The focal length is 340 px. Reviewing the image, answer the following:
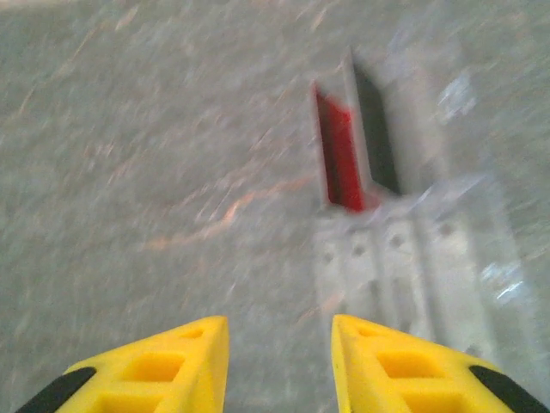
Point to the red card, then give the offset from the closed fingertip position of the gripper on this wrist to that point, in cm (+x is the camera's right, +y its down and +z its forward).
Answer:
(339, 159), offset (4.1, -6.5, 13.5)

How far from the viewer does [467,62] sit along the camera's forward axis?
0.270m

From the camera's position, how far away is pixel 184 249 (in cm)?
29.8

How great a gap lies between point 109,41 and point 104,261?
0.263 metres

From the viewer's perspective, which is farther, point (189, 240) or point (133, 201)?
point (133, 201)

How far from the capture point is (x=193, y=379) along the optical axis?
0.061 meters

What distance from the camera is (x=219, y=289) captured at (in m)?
0.279

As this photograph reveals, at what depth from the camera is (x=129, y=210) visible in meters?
0.326

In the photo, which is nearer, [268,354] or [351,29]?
[268,354]

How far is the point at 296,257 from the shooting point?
26.8 cm

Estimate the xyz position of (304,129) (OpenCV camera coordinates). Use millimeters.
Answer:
(23, -65, 295)

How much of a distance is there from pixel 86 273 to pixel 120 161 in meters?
0.115

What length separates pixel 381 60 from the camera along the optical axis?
0.292 meters

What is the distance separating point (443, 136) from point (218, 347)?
9.63 inches

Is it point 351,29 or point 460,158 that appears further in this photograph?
point 351,29

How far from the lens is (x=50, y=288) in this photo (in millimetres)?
329

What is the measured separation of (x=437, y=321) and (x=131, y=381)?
8.69 inches

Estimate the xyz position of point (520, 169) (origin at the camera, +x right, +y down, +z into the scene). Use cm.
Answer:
(17.4, -2.5, 23.9)
